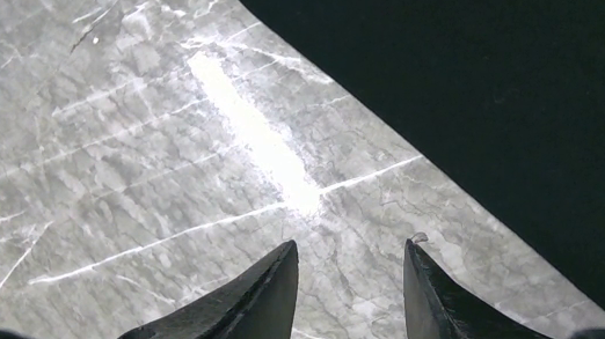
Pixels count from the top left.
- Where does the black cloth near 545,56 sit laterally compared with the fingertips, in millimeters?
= 92 to the right
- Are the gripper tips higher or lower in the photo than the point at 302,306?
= higher
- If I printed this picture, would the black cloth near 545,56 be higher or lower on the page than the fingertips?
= higher
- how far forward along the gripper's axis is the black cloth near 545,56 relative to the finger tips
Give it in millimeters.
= 114
